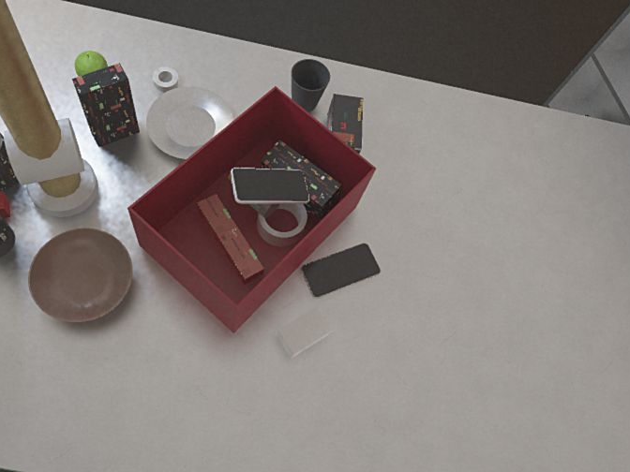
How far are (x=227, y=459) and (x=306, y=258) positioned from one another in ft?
1.335

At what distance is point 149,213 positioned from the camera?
1.041 m

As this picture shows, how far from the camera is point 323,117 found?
1309 millimetres

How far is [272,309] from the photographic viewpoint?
1.109 metres

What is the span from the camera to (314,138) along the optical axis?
1140mm

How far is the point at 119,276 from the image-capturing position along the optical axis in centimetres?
107.2

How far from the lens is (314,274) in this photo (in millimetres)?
1143

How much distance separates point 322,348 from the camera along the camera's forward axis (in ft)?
3.589

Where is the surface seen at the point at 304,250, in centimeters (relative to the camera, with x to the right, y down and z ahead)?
(-2.0, 2.7, 106.3)

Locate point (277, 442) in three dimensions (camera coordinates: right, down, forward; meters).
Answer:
(-0.067, 0.371, 1.013)

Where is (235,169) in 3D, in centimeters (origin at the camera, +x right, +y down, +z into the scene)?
(-14.8, -12.3, 105.2)

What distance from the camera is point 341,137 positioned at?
1.201m

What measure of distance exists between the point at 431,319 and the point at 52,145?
784mm

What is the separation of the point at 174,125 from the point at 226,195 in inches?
7.95

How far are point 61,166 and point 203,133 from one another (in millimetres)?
339

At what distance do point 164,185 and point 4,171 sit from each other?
0.330 m

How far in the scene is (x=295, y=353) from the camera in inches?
41.28

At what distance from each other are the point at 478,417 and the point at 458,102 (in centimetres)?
73.8
